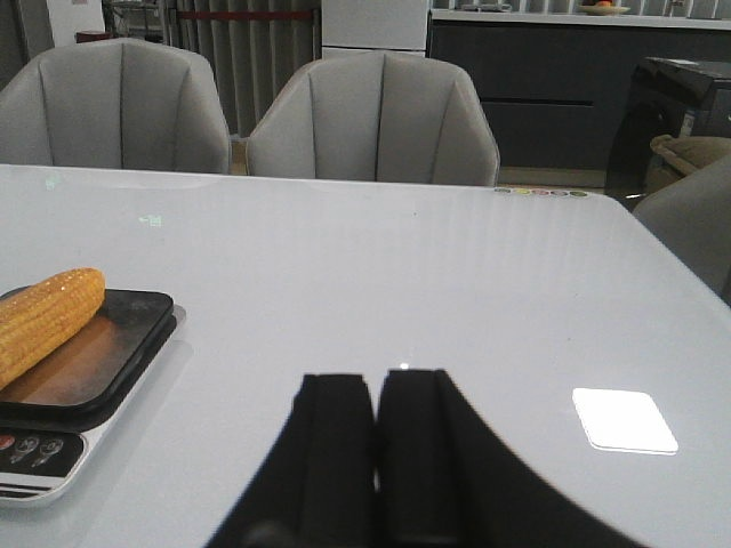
Query: Could you work out how far sideways the hand must move to line up with the corn? Use a full sentence.
Result: Measured sideways from the fingers, the position of the corn is 21.0 cm left.
Query: Could you tell me how far to the left or right the scale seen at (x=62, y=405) is from the fingers? Use a full sentence.
Result: To line the gripper up with the scale, it needs to move 18.1 cm left.
Query: How much approach distance remains between the fingertips and the scale? Use a full sentence.
Result: The gripper's remaining advance to be level with the scale is 18.3 cm.
Query: how much further does the gripper need to advance to be level with the corn
Use a full sentence.
Result: The approach-axis offset between the TCP and the corn is 22.8 cm.
